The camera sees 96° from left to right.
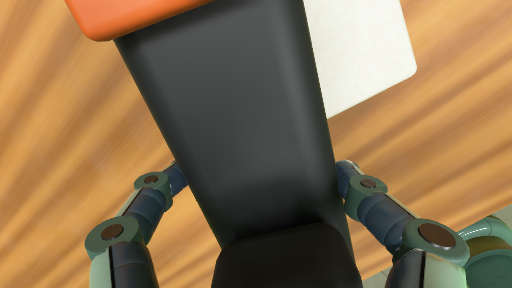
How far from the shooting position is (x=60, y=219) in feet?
1.097

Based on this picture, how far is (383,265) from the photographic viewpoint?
1.227ft

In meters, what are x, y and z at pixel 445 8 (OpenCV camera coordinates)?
(0.176, -0.126, 0.215)

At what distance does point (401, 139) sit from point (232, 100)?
0.276 metres

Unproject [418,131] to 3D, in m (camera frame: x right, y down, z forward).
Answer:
(0.189, -0.015, 0.270)

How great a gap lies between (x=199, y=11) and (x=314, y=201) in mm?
65

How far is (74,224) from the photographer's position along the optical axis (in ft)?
1.111

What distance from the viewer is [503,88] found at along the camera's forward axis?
0.811ft

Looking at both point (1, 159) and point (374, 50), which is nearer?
point (374, 50)

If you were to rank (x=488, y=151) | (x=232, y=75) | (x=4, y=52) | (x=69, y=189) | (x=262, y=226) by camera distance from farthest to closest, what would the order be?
(x=69, y=189)
(x=488, y=151)
(x=4, y=52)
(x=262, y=226)
(x=232, y=75)

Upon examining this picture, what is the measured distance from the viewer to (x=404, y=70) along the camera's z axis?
15.3 cm

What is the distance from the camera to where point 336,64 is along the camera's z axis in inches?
5.98

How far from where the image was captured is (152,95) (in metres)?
0.066

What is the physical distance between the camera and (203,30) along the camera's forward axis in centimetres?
5.8

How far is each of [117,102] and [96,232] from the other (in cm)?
24.1

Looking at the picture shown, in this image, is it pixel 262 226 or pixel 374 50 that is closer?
pixel 262 226

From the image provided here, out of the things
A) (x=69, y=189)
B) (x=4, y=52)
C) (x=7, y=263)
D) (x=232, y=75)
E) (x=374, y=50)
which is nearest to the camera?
(x=232, y=75)

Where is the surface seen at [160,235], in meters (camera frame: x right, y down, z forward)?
(-0.143, 0.137, 0.347)

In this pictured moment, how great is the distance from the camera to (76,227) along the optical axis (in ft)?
1.119

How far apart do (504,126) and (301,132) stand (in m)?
0.337

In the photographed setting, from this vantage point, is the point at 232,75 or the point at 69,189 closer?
the point at 232,75

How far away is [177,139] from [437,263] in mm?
71

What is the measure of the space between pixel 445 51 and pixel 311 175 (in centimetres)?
25.4
